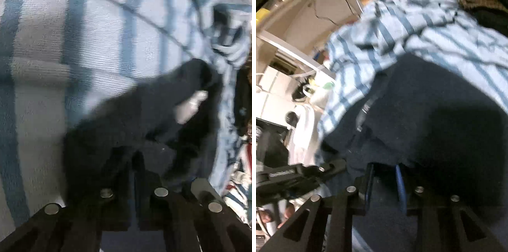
Verify: the dark navy garment near (136, 110) has smaller depth from the camera than point (21, 29). Yes or no? -> No.
What's the range from the camera to point (121, 41)? -> Roughly 131 mm from the viewpoint.
Is point (161, 204) more in the foreground than point (22, 117)? Yes or no? -> Yes.
What's the range from the camera to point (95, 40)? -> 117 mm, roughly.
What's the depth to point (17, 197)? -> The camera is 105 mm from point (17, 197).
